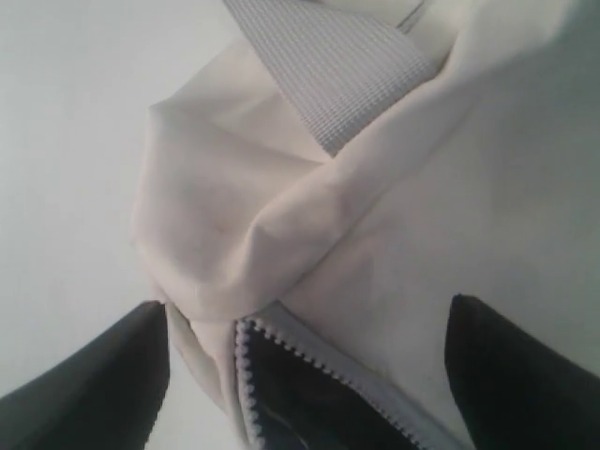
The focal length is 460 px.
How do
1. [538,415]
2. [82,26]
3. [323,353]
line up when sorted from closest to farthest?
[538,415] → [323,353] → [82,26]

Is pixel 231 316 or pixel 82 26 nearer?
pixel 231 316

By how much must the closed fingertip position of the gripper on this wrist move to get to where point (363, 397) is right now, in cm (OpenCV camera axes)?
(1.5, 1.9, 0.3)

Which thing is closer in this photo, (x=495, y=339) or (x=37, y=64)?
(x=495, y=339)

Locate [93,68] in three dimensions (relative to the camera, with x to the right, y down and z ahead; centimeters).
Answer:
(-13.5, -8.9, 30.8)

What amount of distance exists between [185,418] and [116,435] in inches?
10.21

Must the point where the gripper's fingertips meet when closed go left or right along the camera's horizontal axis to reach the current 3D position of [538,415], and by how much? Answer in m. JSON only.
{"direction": "right", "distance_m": 0.038}

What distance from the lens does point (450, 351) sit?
0.115 meters

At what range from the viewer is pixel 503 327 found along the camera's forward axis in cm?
9.8

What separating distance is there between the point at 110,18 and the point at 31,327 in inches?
8.78

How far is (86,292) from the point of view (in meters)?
0.317

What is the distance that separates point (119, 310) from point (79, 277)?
0.126ft

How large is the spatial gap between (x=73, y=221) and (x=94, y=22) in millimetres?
132

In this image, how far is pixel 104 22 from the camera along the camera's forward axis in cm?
30.1

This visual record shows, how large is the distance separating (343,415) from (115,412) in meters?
0.060

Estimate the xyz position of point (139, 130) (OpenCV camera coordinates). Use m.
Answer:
(-0.101, -0.047, 0.295)

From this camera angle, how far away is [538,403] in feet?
0.253

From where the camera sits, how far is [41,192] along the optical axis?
1.059 feet

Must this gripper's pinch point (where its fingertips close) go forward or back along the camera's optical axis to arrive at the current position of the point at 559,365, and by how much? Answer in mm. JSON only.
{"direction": "back", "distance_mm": 35}

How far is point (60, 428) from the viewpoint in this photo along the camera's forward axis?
0.067 metres

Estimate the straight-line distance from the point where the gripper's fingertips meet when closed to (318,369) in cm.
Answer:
1.2

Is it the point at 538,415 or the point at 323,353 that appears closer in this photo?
the point at 538,415

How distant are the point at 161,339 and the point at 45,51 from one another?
0.926 ft

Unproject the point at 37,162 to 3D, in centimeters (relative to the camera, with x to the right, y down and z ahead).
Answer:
(-18.4, -2.9, 32.8)

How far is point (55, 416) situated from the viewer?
0.223 ft

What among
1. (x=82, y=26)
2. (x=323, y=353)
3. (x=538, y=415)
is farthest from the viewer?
(x=82, y=26)

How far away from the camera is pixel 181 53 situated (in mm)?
282
